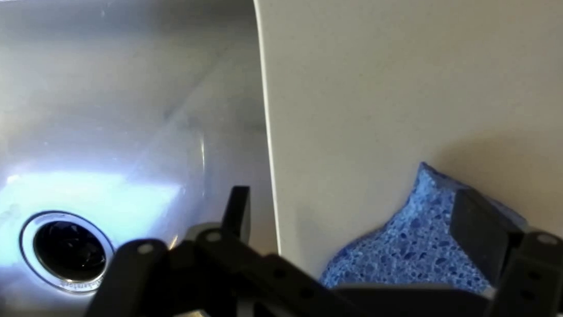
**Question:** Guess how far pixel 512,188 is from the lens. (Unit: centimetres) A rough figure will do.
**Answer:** around 20 cm

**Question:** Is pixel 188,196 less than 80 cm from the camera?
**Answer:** yes

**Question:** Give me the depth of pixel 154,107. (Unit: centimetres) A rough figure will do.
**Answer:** around 37 cm

